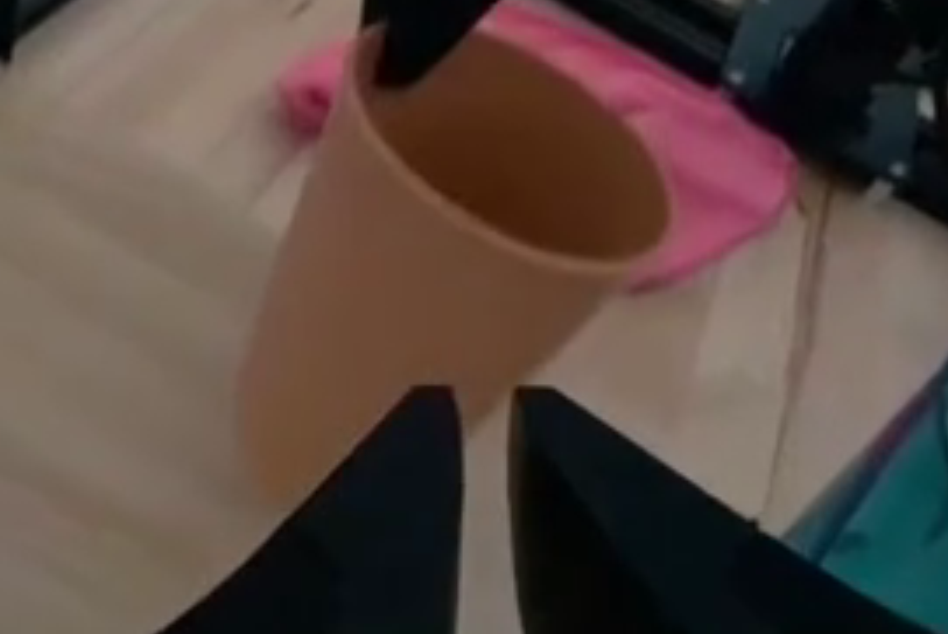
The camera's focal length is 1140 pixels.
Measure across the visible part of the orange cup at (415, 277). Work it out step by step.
True size ~ 7.4 cm
Edge pixels: (287, 228), (571, 337)
Size in pixels = sqrt((571 - 287)**2 + (337 - 228)**2) = 304 px
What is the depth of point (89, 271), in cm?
39.3
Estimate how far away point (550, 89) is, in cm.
29.8
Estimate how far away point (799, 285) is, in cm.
60.2
